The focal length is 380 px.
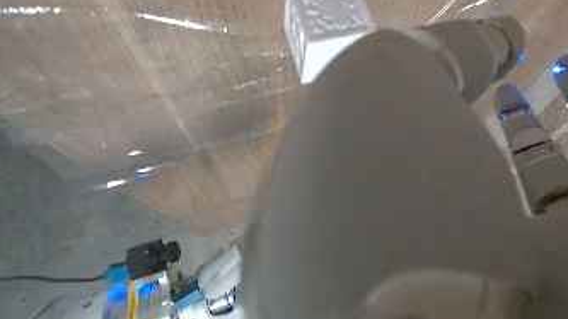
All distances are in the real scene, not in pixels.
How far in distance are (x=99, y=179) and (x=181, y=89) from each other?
200mm

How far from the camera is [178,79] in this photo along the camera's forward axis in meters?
0.361

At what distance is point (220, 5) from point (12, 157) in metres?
1.156

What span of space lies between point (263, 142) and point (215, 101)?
0.508 ft

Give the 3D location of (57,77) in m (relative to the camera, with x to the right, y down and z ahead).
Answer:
(-0.158, -0.057, 0.324)

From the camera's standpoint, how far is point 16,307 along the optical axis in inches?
44.78

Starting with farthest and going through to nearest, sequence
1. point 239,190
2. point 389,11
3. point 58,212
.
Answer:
1. point 58,212
2. point 239,190
3. point 389,11

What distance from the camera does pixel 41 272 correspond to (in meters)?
1.154

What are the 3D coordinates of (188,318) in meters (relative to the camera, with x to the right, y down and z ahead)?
(-0.072, 0.119, 0.356)

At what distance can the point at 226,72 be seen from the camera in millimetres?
367

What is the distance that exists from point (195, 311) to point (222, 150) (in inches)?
8.93

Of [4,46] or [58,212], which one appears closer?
[4,46]

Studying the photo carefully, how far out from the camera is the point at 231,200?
0.794m

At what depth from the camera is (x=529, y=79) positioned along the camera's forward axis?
61.9 centimetres

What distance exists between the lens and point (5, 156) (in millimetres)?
1238

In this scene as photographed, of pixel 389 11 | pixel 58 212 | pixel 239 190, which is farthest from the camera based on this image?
pixel 58 212

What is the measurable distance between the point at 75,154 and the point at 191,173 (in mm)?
161

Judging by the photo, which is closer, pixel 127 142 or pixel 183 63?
pixel 183 63

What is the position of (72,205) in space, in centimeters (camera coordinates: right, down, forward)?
(-53.2, 10.4, 119.6)

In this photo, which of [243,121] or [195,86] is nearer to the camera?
[195,86]

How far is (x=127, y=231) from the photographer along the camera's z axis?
1176 mm

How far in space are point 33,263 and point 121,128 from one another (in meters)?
0.903

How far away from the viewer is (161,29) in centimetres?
29.6
